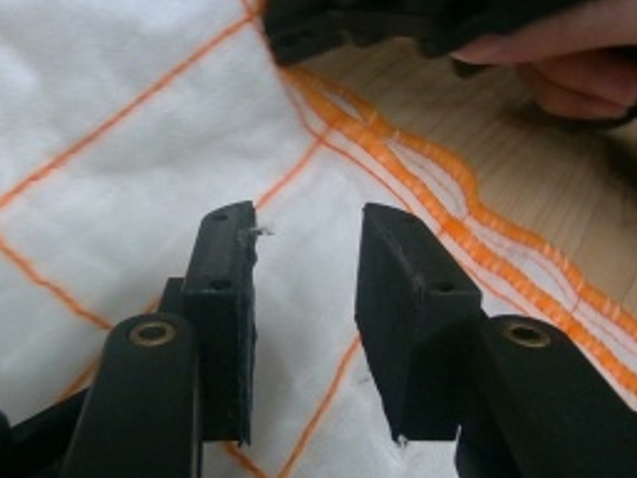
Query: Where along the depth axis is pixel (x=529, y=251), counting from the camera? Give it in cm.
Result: 18.5 cm, roughly.
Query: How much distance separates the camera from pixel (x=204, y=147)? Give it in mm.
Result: That's 144 mm.
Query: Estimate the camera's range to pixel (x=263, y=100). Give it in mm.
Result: I'd estimate 150 mm.
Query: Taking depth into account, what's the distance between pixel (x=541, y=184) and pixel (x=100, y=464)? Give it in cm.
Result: It's about 19.1 cm.
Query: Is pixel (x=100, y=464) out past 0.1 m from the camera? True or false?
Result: false
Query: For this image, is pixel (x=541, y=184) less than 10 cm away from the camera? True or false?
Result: false
